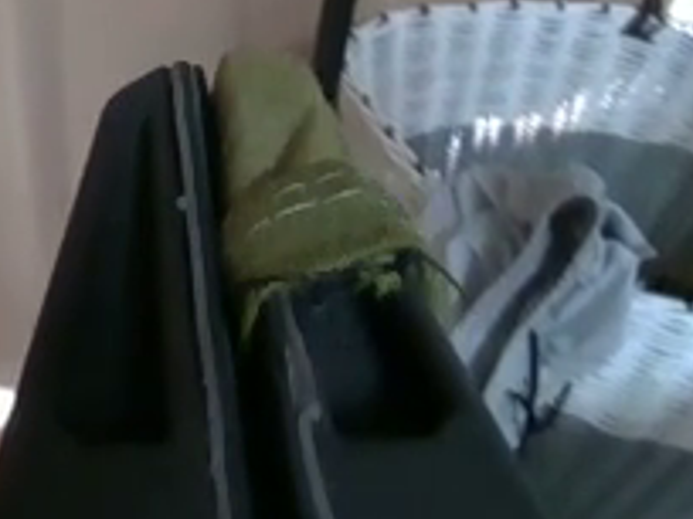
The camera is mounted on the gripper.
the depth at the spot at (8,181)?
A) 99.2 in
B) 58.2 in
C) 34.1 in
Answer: C) 34.1 in
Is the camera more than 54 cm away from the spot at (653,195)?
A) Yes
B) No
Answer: A) Yes
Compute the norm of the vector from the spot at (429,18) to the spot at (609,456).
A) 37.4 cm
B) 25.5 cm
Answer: A) 37.4 cm
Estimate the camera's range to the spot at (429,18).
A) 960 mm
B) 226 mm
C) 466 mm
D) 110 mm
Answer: A) 960 mm
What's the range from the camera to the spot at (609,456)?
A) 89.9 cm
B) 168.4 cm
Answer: A) 89.9 cm
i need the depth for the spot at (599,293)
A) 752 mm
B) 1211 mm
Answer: A) 752 mm
